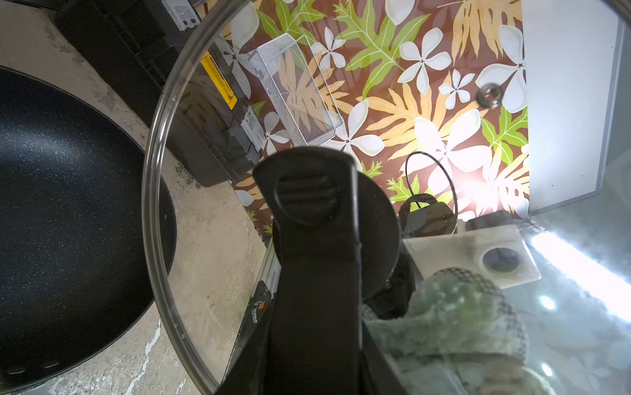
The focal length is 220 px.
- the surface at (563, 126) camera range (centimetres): 66
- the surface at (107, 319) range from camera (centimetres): 29
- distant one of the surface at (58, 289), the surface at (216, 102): surface at (216, 102)
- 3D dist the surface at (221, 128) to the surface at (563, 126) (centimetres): 98
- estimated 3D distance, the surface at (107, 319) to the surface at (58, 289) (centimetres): 7
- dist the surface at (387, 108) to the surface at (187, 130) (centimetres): 55
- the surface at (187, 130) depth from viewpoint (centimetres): 50
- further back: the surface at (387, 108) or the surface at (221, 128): surface at (387, 108)
